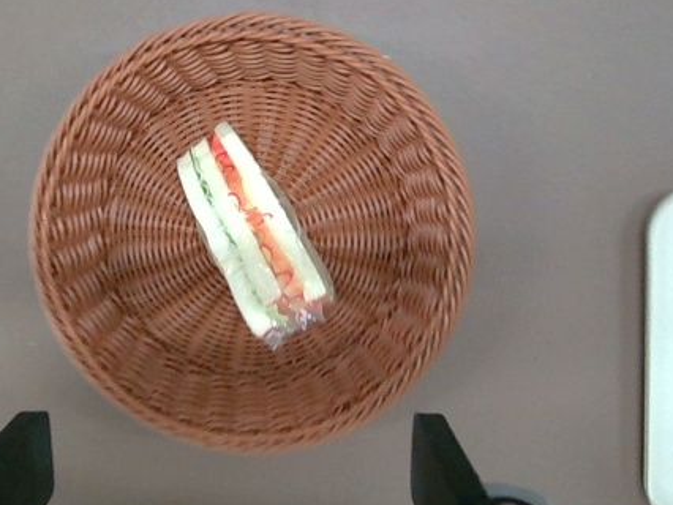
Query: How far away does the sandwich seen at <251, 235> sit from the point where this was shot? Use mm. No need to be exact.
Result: 352 millimeters
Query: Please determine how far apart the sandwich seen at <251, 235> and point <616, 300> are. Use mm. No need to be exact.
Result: 299 millimeters
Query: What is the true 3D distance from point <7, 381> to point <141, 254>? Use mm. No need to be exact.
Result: 152 millimeters
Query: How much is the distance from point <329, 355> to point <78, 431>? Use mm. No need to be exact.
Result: 208 millimeters
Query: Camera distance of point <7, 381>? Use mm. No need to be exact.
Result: 461 millimeters
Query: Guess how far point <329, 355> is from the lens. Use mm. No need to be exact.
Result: 464 millimeters
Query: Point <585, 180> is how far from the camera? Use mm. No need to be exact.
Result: 470 millimeters
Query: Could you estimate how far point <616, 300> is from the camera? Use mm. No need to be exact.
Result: 489 millimeters
